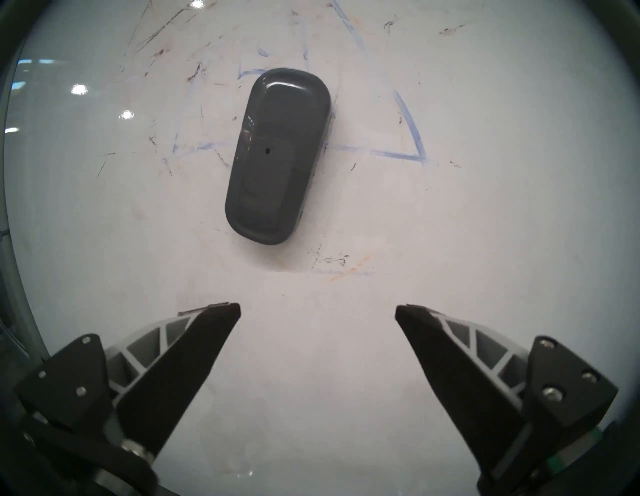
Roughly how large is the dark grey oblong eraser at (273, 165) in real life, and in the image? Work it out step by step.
Actual size: about 12.5 cm
Opposite edges: (253, 240), (299, 70)
Size in pixels = sqrt((299 - 253)^2 + (240 - 70)^2) = 176 px
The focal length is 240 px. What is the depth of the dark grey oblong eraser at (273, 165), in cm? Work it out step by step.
Depth = focal length * actual size / size in pixels = 240 * 12.5 / 176 = 17.0 cm
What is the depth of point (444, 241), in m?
0.183
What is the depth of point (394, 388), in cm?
22.6
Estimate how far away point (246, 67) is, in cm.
17.6
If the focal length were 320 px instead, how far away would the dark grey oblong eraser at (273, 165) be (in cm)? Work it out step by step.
Depth = focal length * actual size / size in pixels = 320 * 12.5 / 176 = 22.7 cm
